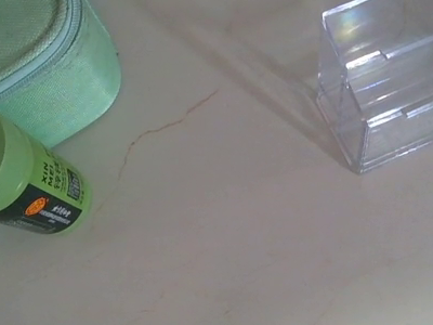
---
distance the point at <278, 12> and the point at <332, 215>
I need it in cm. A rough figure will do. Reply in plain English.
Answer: Best guess: 15 cm.
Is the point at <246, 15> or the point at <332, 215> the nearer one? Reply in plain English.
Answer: Looks like the point at <332, 215>.
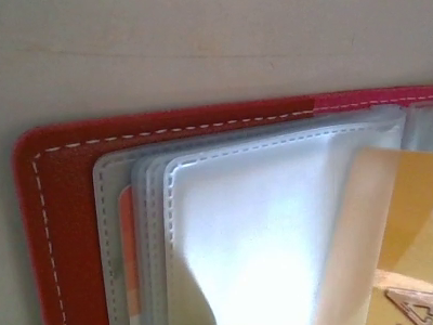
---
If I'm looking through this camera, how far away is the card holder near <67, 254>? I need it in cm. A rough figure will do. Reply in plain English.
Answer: It's 7 cm away.
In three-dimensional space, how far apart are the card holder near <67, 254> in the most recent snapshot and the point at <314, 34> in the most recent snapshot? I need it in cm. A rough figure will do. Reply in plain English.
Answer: Approximately 6 cm.
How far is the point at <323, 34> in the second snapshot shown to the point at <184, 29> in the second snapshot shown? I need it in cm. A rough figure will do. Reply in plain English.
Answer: I'd say 3 cm.
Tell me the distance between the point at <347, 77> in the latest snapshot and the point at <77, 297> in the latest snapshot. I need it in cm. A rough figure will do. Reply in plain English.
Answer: It comes to 7 cm.
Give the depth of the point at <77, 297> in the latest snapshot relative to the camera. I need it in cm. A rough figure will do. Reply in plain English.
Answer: I'd say 8 cm.
